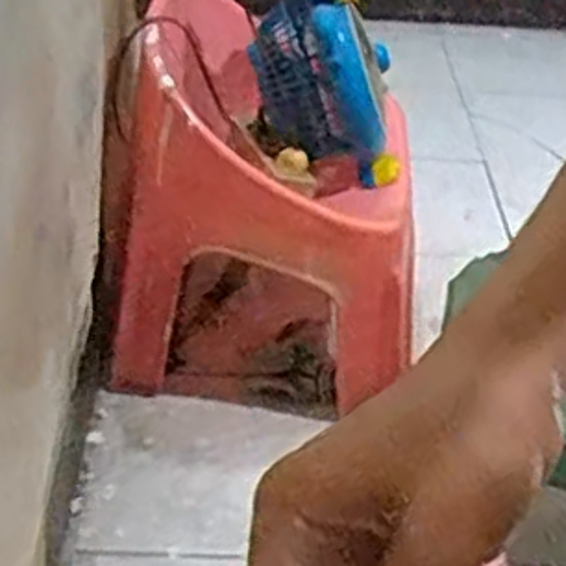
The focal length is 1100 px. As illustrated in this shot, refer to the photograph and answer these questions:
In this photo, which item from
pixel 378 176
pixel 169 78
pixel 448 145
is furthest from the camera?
pixel 448 145

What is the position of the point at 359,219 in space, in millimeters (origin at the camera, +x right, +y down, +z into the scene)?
(87, -73, 1253)

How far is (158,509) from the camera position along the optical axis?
1.203 meters

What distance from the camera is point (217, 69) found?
53.68 inches

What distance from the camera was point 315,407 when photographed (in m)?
1.320

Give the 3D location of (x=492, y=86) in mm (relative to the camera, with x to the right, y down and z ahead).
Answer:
(400, -376, 2081)

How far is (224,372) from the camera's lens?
1.362m

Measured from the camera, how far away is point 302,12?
126.8 centimetres

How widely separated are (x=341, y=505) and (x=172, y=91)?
894 millimetres

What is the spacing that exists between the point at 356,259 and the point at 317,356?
0.476ft

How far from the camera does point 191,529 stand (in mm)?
1190

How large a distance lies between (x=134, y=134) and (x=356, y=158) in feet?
0.865

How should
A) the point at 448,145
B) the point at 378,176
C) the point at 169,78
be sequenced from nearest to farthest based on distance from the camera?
1. the point at 169,78
2. the point at 378,176
3. the point at 448,145

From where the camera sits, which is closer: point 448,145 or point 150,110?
point 150,110

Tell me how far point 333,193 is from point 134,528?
1.409 feet

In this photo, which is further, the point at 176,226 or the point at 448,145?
the point at 448,145

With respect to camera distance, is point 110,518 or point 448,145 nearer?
point 110,518

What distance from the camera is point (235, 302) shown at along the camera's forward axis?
58.69 inches

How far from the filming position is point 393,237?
4.119ft

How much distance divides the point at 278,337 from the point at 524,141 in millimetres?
778

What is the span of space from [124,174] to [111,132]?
48 mm

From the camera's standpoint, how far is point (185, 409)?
130.4cm

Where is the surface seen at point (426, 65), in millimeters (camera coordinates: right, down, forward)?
(279, -424, 2121)
